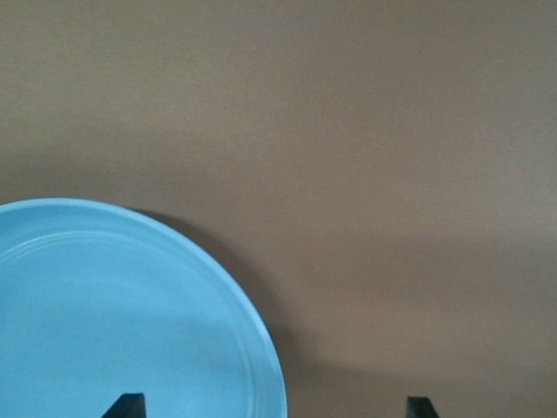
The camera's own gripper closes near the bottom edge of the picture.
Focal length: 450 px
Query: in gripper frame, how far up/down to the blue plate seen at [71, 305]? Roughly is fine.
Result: It's 2 centimetres up.
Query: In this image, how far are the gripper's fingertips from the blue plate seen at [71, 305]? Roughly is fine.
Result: Something like 13 centimetres.
